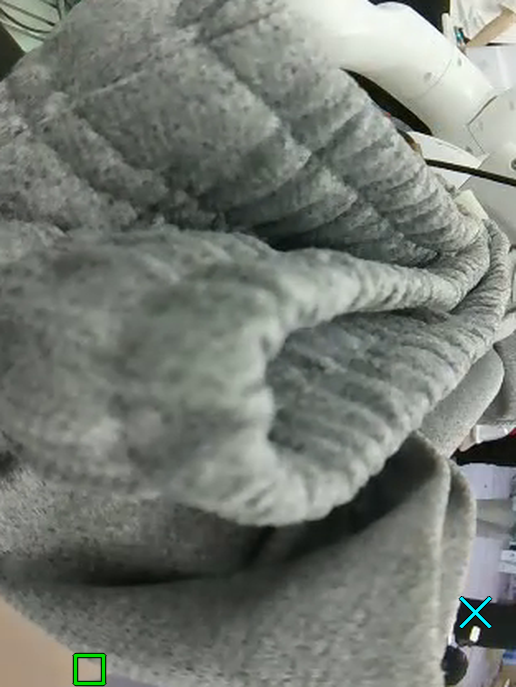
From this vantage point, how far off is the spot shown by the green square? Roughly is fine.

2 feet

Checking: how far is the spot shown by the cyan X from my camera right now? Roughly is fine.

11 feet

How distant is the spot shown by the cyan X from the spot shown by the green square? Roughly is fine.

11 feet

